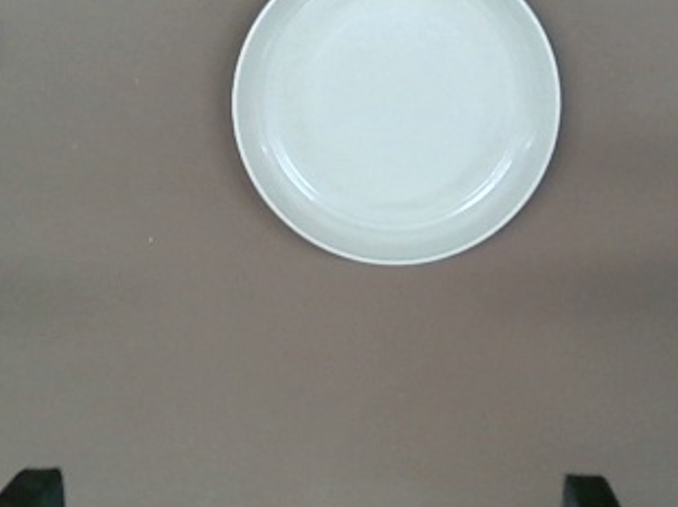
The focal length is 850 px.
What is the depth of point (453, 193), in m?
0.545
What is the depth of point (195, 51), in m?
0.529
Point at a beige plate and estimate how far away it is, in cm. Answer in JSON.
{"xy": [396, 103], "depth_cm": 53.1}
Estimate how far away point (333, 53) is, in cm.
52.3
